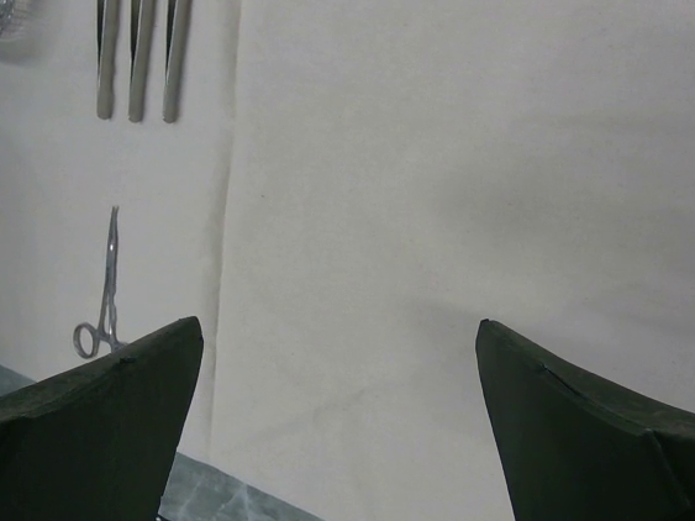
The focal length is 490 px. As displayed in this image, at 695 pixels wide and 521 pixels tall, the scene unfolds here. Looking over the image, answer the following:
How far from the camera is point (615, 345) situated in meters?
0.21

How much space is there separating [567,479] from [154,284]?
29.9 cm

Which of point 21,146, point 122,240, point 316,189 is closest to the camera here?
point 316,189

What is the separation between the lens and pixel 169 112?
0.968 feet

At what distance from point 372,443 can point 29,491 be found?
0.23m

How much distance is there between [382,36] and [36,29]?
25.3cm

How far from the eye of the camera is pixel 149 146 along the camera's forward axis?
1.015ft

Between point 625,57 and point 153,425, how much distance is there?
216 mm

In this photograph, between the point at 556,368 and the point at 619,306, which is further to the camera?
the point at 619,306

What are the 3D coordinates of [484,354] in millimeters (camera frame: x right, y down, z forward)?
(40, 28, 141)

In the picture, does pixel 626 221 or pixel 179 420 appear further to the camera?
pixel 626 221

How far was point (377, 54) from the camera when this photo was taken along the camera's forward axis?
239mm

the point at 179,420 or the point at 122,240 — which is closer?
the point at 179,420

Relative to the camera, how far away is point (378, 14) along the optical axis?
0.23 metres

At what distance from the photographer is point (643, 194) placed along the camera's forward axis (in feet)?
0.66

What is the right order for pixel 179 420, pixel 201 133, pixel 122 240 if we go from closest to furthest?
pixel 179 420 → pixel 201 133 → pixel 122 240

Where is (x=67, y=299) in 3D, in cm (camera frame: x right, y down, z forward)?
(-21.6, 3.0, 37.3)

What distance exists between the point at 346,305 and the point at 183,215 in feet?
0.40

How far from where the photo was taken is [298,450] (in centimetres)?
30.3

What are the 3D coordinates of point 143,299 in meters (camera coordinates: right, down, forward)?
(-0.141, 0.027, 0.337)

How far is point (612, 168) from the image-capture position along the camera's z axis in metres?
0.20

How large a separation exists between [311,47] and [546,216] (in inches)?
5.71

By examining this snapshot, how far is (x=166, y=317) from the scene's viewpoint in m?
0.33
